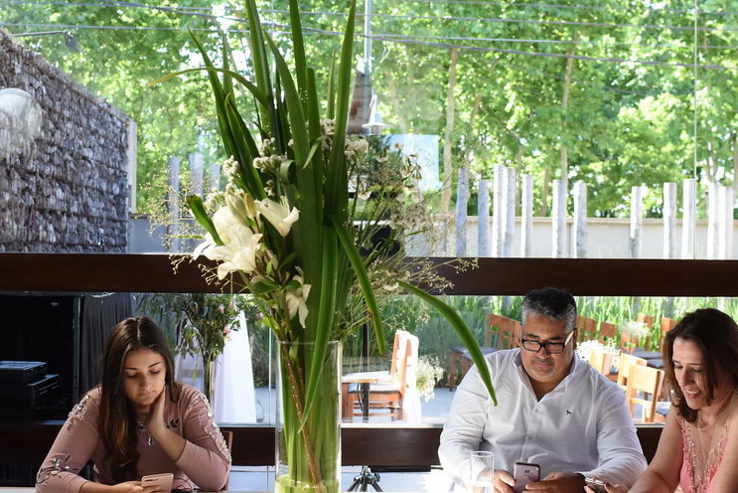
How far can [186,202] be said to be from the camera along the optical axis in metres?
1.79

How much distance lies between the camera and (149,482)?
2175 millimetres

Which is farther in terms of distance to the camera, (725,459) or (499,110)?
(499,110)

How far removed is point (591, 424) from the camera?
9.36 feet

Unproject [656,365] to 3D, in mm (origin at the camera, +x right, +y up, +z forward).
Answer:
(1243, -515, 3875)

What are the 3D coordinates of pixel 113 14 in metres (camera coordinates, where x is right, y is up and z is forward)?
(-1.22, 1.11, 4.25)

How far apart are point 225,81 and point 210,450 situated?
1.14 meters

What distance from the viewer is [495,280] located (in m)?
3.53

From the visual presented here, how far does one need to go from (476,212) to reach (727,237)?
1.21 metres

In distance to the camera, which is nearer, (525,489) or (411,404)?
(525,489)

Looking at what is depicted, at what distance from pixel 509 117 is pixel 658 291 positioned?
3.85 ft

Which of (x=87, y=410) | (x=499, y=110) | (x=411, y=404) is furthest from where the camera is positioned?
(x=499, y=110)

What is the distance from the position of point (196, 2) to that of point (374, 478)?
2.36 meters

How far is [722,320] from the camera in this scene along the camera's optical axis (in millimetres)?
2489

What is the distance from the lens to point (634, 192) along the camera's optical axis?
14.0 ft

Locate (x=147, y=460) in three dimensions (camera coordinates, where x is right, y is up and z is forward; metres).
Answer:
(-0.63, -0.61, 2.51)

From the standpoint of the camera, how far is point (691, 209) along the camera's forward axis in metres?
4.26

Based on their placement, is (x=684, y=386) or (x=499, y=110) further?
(x=499, y=110)

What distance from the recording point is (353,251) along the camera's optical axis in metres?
1.62

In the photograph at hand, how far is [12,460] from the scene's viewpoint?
3.46 metres

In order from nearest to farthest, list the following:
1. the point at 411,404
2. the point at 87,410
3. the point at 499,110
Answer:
the point at 87,410, the point at 411,404, the point at 499,110

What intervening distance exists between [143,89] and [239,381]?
4.90 feet

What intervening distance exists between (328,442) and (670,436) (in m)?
1.25
